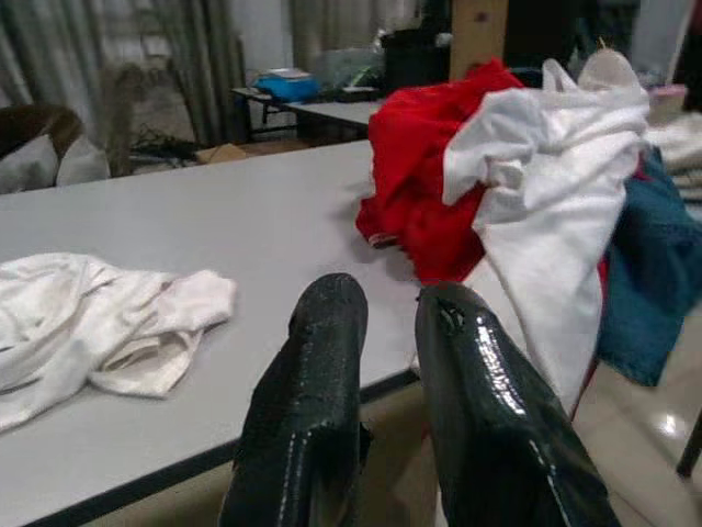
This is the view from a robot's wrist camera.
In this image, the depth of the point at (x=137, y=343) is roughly 33.2 cm.
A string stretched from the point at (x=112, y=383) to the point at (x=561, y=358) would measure 31.4 cm.
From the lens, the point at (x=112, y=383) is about 31.6 cm away.
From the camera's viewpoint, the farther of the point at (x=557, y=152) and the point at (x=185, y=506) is the point at (x=557, y=152).
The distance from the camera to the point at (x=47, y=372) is 31.0 cm.
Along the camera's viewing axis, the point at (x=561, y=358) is 31.2 cm out.
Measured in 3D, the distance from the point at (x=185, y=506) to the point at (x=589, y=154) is 41.8 cm.
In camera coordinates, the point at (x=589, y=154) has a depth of 40.4 cm.
